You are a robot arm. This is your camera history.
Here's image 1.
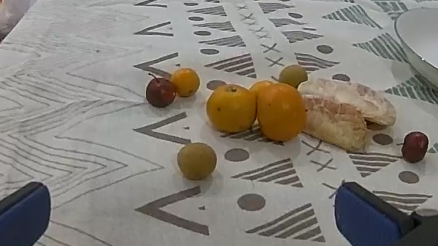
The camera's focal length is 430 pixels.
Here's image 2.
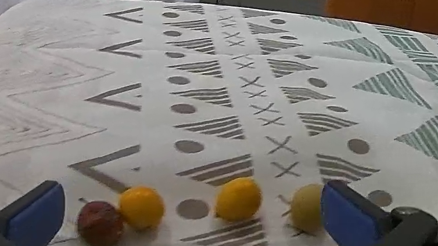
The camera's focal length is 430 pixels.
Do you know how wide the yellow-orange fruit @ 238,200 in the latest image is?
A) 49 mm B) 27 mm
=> B)
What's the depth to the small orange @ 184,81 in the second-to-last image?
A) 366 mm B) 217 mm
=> A)
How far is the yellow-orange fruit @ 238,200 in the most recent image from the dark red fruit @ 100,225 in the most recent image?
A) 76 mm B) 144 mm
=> A)
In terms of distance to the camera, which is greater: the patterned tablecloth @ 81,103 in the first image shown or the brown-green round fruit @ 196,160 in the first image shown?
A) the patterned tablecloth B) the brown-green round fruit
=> A)
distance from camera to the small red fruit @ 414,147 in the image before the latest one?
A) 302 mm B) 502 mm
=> A)
